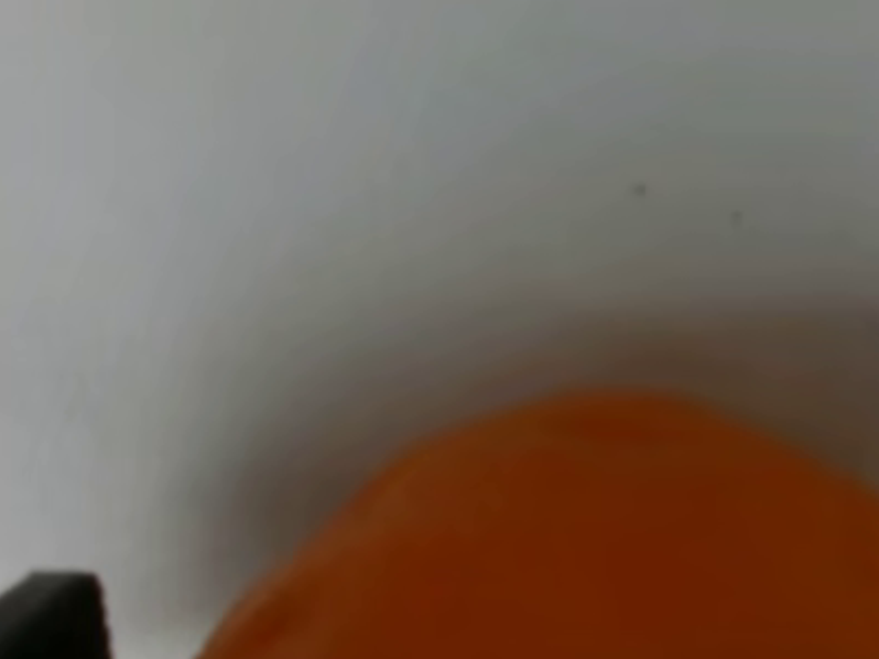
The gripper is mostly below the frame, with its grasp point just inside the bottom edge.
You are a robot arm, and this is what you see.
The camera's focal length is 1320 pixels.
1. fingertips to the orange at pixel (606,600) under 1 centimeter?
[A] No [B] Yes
A
